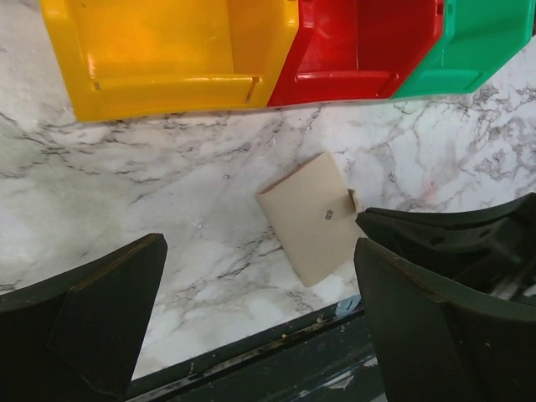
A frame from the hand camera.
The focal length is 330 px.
Q1. how far is the hand from the yellow tray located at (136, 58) at the finger tips
(Unit: centimetres) No need to be exact. Say it as you would aloud.
A1. fifteen centimetres

